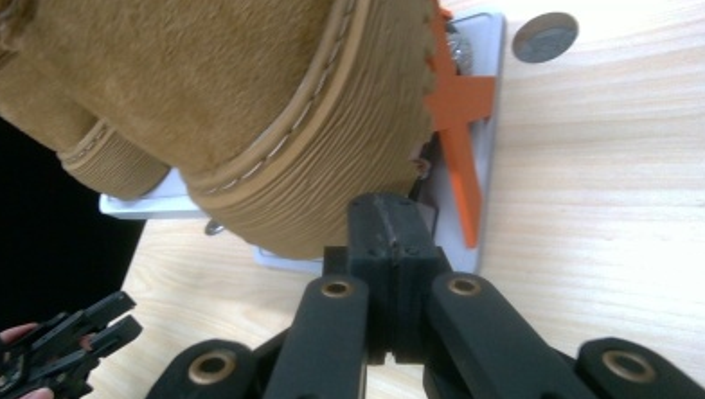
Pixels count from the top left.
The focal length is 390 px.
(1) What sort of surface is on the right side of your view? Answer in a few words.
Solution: Light wood-grain surface
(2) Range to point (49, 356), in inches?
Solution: 14.3
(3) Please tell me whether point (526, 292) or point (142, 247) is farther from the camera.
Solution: point (142, 247)
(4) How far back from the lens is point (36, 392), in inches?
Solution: 12.5
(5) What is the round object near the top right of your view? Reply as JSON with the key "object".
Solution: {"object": "coin"}
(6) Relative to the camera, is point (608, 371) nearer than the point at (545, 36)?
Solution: yes
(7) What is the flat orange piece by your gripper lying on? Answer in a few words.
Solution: A white tray
